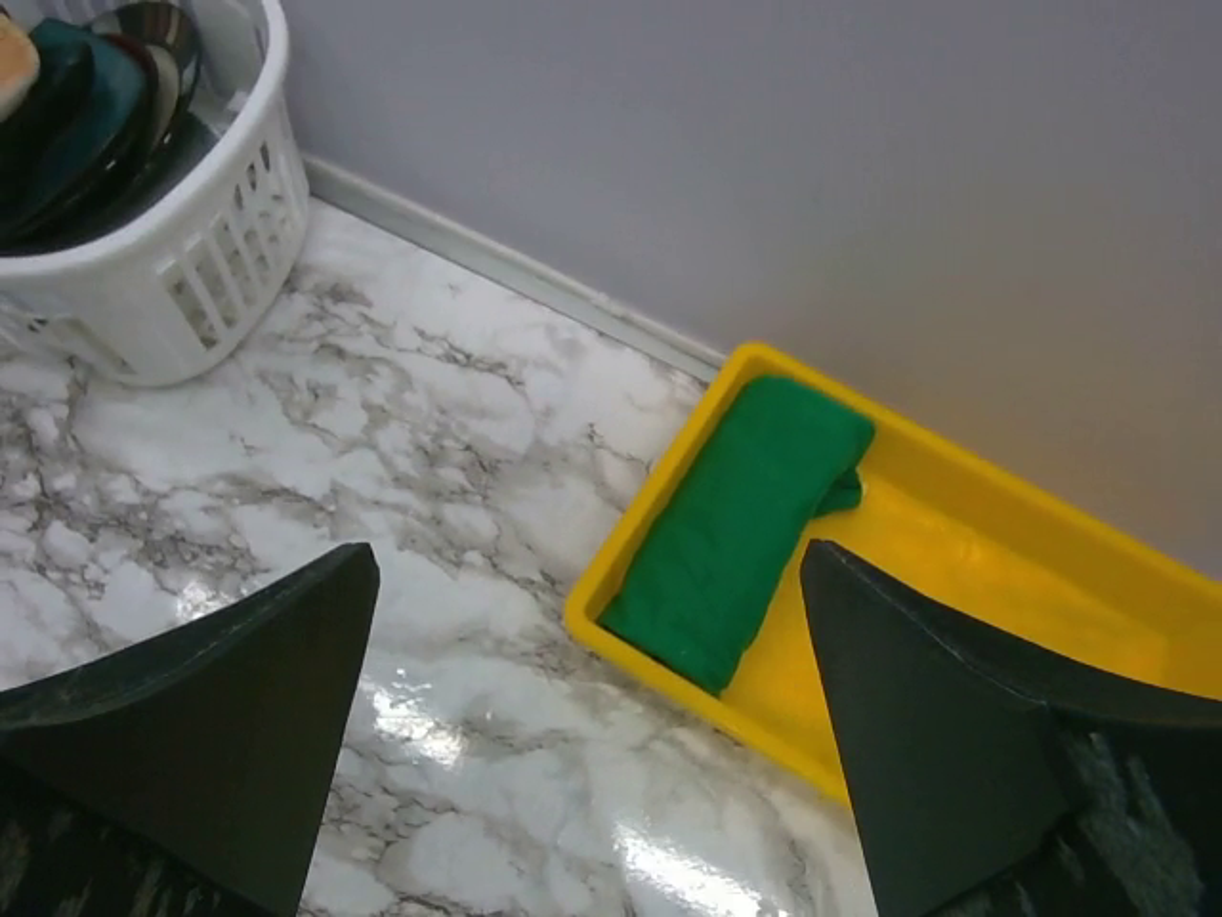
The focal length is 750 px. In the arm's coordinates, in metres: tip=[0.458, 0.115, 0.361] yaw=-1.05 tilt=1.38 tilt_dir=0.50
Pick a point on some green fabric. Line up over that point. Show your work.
Green fabric: at (783, 453)
Spot straight below the gripper: (560, 773)
Offset right in the picture: about 0.140 m
Offset up in the picture: about 0.187 m
Picture right, in the arm's axes = (cos(yaw), sin(yaw)) = (cos(-1.05), sin(-1.05)) = (0.498, -0.867)
Picture up, in the arm's axes = (-sin(yaw), cos(yaw)) = (0.867, 0.498)
Move = offset right * picture right + offset up * picture up = 0.140 * (0.498, -0.867) + 0.187 * (0.867, 0.498) = (0.232, -0.028) m
New position = tip + move = (0.458, 0.115) + (0.232, -0.028) = (0.690, 0.087) m
Distance to move = sqrt(0.232^2 + (-0.028)^2) = 0.234 m
Lined up before the move (within 0.02 m)? 0.234 >= 0.02, so no
